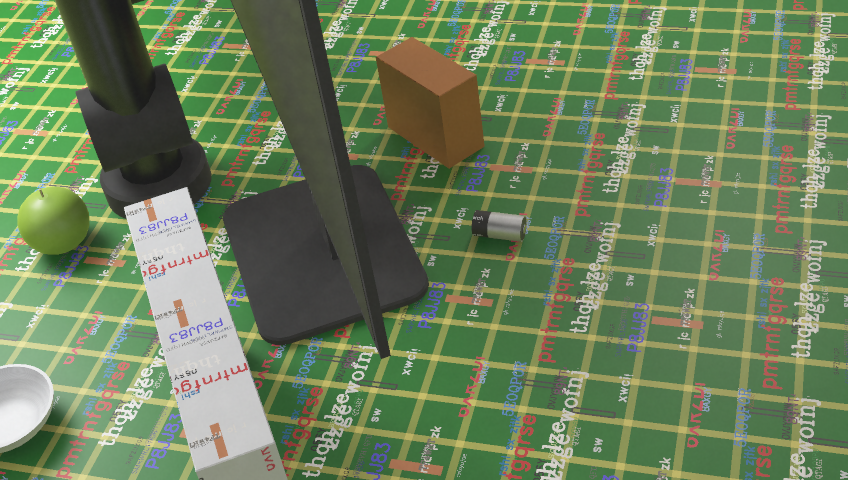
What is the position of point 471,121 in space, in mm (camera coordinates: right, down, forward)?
(50, -126, 1274)

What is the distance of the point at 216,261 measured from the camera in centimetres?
122.7

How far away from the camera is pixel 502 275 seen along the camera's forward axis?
3.813 feet

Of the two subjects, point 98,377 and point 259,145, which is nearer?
point 98,377

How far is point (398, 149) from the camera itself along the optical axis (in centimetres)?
132.4

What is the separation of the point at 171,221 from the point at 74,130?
1.692 ft

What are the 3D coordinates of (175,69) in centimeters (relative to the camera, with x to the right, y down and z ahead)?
(-30.9, -21.2, 149.4)

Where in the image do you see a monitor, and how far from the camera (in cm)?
(286, 216), 124.9 cm

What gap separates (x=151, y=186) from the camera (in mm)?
1273

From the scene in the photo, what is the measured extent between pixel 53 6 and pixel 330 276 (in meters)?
0.72

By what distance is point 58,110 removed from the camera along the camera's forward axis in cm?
146.0

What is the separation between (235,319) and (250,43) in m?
0.28

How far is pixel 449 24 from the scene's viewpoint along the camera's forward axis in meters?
1.49

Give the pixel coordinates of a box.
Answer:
(431, 101)

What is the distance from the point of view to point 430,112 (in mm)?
1255

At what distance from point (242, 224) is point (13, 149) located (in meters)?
0.35

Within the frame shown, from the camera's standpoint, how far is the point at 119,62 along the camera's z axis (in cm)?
117.3

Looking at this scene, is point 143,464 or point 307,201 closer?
point 143,464

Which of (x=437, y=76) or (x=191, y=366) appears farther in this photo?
(x=437, y=76)
